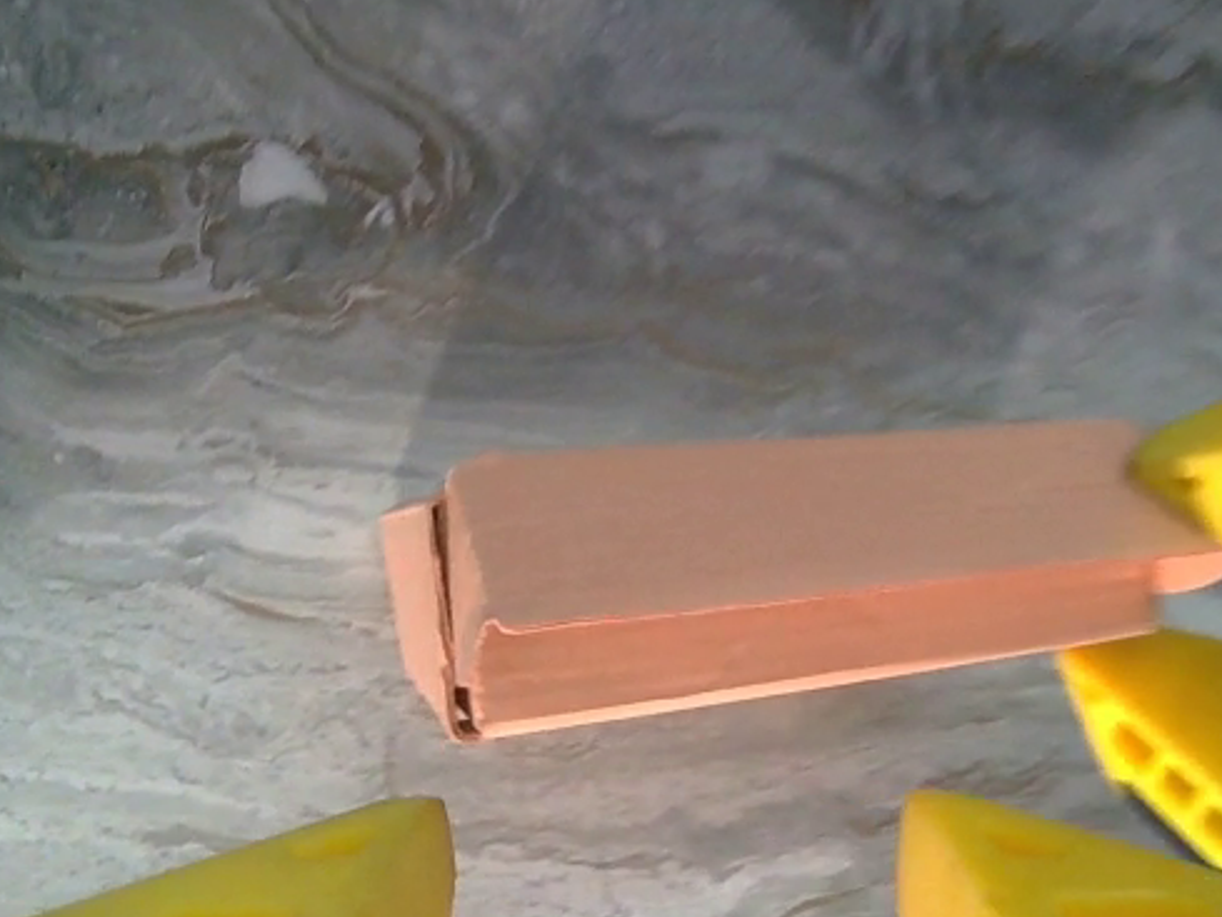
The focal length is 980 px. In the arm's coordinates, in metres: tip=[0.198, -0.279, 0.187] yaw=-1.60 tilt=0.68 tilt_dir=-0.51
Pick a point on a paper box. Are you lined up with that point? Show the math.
Paper box: pixel (795, 555)
Where the gripper would land if lowered straight down: (517, 757)
Error right in the image ≈ 0.041 m
Error up in the image ≈ 0.032 m
Image right, in the arm's axes = (cos(yaw), sin(yaw)) = (cos(-1.60), sin(-1.60)) = (-0.029, -1.000)
Image up, in the arm's axes = (-sin(yaw), cos(yaw)) = (1.000, -0.029)
Move = error right × image right + error up × image up = 0.041 × (-0.029, -1.000) + 0.032 × (1.000, -0.029) = (0.031, -0.042) m
Target = tip + move = (0.198, -0.279) + (0.031, -0.042) = (0.229, -0.321) m
Distance to move = √(0.031² + (-0.042)²) = 0.052 m
Lined up (within 0.02 m)? 0.052 ≥ 0.02, so no
